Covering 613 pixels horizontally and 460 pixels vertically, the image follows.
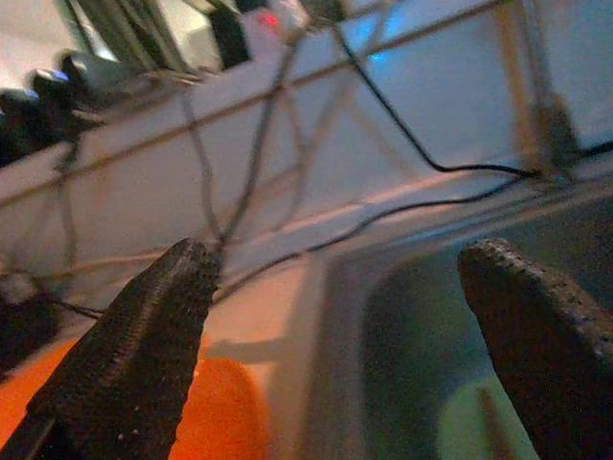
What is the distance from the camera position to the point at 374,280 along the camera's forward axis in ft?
1.207

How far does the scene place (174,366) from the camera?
75mm

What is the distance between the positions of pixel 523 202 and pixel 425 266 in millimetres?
125

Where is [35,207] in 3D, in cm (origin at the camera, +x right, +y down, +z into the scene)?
(-37.8, -3.0, 52.5)

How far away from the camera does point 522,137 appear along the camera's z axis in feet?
1.420

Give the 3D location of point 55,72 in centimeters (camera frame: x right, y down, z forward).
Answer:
(-35.6, -21.8, 53.2)

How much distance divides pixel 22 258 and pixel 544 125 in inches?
27.07

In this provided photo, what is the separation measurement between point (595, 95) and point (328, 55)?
298 millimetres

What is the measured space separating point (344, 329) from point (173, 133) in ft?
1.035

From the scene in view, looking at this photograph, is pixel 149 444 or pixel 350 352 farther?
pixel 350 352

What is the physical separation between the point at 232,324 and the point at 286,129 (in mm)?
225

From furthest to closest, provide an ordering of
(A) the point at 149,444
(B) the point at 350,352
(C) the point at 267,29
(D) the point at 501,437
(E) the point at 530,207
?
(C) the point at 267,29
(E) the point at 530,207
(D) the point at 501,437
(B) the point at 350,352
(A) the point at 149,444

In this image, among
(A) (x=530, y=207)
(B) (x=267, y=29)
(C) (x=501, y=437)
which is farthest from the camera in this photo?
(B) (x=267, y=29)

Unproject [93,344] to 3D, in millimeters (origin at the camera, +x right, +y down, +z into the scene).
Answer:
(-36, 19, 63)

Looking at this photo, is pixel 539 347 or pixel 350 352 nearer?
pixel 539 347

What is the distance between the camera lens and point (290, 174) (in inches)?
18.55

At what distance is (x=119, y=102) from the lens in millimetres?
419

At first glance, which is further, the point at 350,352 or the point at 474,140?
the point at 474,140

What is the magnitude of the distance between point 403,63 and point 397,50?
0.015 metres

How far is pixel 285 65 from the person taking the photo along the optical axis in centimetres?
41.8

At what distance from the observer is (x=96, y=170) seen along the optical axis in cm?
49.4

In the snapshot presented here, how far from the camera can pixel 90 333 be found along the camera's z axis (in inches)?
2.61

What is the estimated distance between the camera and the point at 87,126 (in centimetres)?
45.3
